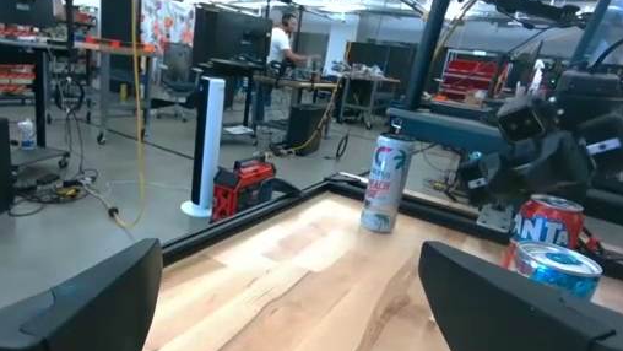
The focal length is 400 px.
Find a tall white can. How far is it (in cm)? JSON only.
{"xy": [388, 184], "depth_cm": 63.2}
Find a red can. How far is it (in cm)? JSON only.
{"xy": [547, 223], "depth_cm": 47.8}
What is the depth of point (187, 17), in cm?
473.4
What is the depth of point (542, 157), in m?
0.45
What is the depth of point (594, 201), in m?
0.92
